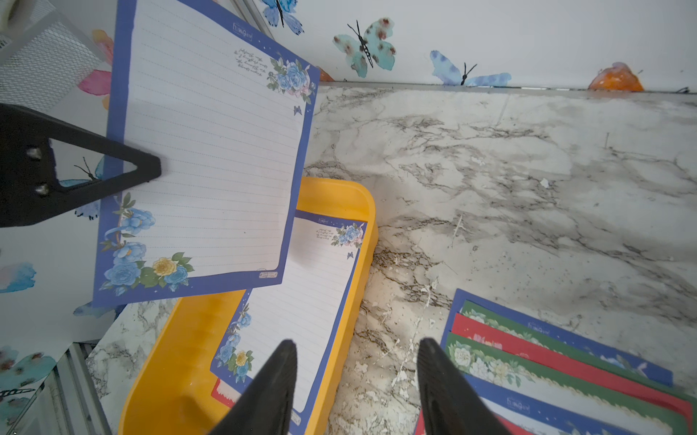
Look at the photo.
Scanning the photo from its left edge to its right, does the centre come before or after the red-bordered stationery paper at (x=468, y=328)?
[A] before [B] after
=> [A]
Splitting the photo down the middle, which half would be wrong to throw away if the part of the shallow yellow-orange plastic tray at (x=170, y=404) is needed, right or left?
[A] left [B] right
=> [A]
